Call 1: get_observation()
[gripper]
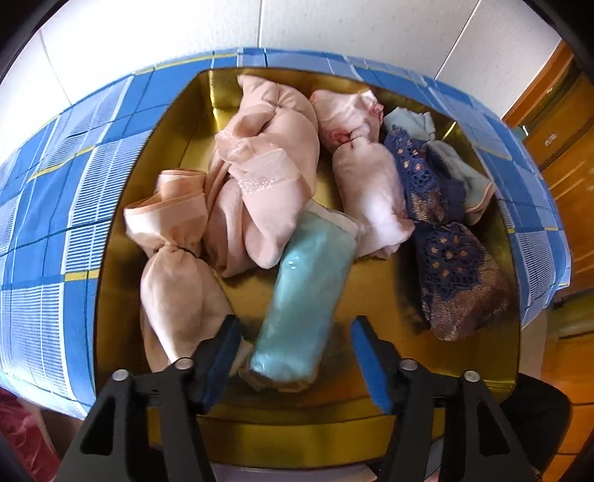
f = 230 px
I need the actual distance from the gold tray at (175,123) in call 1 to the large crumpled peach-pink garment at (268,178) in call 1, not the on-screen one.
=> 10.8 cm.
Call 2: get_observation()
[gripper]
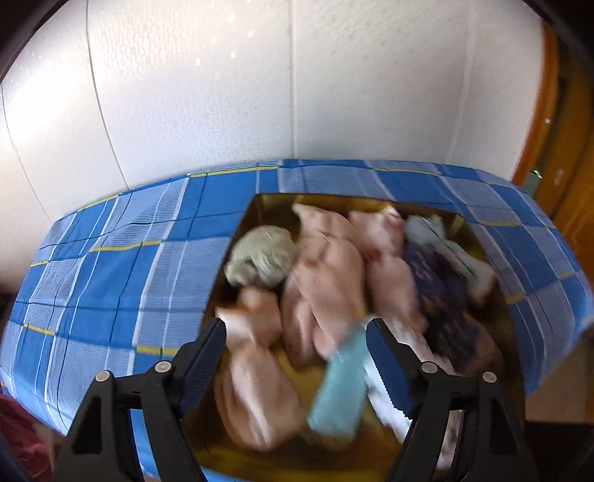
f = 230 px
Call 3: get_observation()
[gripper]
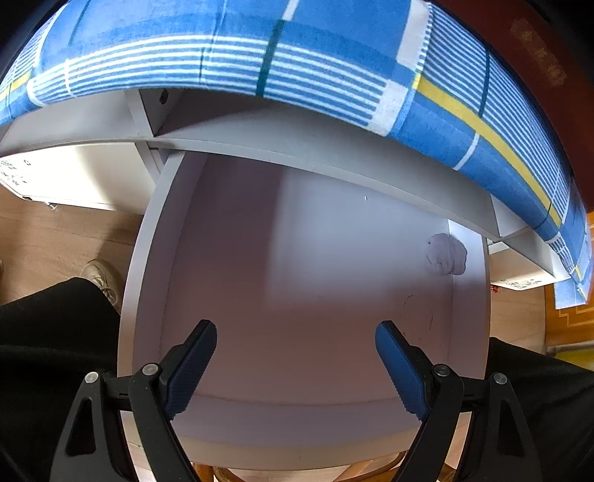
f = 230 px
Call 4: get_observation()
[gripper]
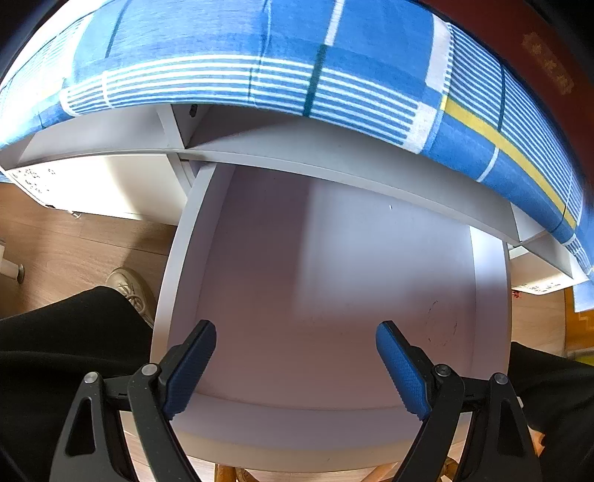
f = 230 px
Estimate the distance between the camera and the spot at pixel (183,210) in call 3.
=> 23.5 cm.
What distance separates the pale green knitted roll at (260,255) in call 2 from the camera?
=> 18.8 cm.
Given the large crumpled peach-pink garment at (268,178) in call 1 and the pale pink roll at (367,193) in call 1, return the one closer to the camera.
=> The large crumpled peach-pink garment.
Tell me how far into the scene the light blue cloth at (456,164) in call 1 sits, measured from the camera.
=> 15.2 cm.
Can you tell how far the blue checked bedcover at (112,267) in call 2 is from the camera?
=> 25.2 cm.
